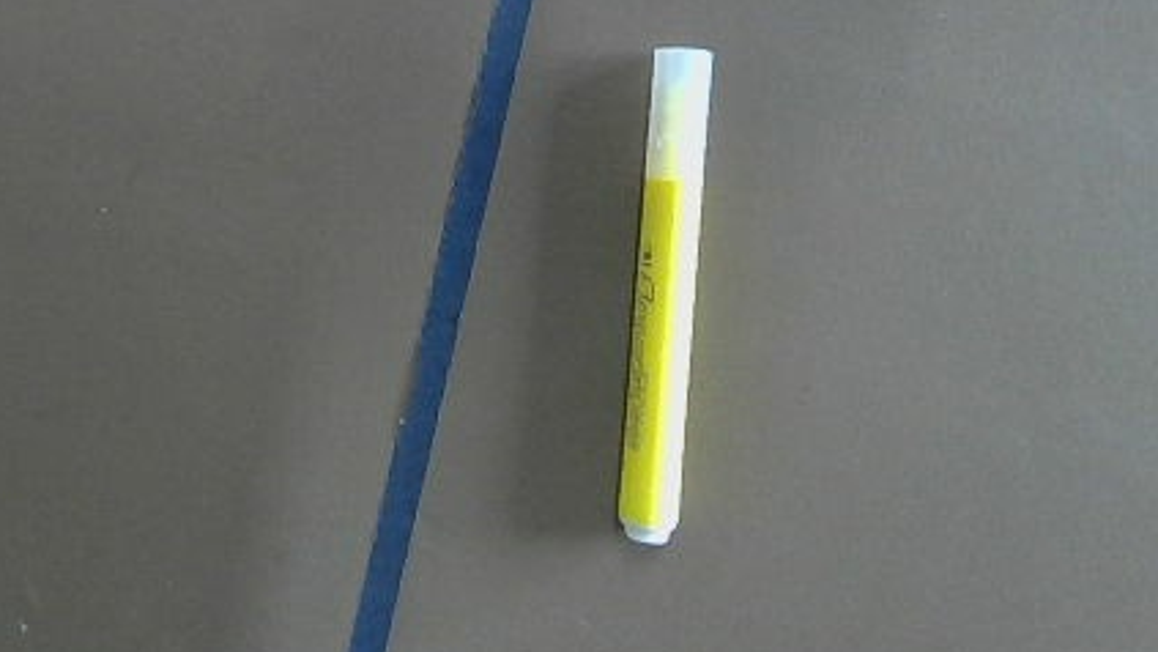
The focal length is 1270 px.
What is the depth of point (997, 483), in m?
0.351
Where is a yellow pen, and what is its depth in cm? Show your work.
Location: (661, 294)
Endpoints: (646, 543), (682, 48)
Apparent size = √((682 - 646)² + (543 - 48)²) = 496 px
True size ≈ 13.4 cm
Distance = focal length · true size / apparent size = 1270 · 13.4 / 496 = 34.3 cm
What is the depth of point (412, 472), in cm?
35.3
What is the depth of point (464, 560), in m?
0.353
